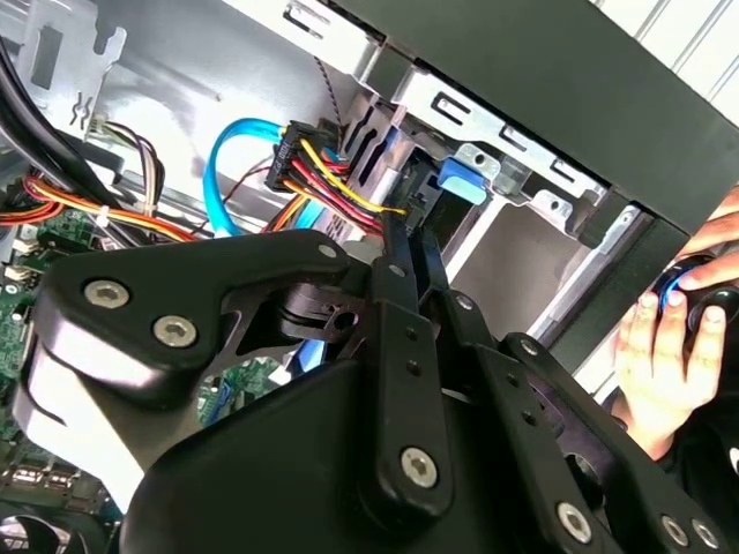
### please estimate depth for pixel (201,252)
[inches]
From the viewpoint of this photo, pixel (201,252) is 3.5in away.

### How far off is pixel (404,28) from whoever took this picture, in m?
From the viewpoint of this photo, pixel (404,28) is 0.118m away.

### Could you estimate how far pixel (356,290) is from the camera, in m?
Pixel (356,290) appears at a camera distance of 0.115m.

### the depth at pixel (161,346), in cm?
The camera is separated from pixel (161,346) by 6.7cm.

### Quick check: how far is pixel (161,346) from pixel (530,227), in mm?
As the crow flies, pixel (161,346) to pixel (530,227) is 204mm.

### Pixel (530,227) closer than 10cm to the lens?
no

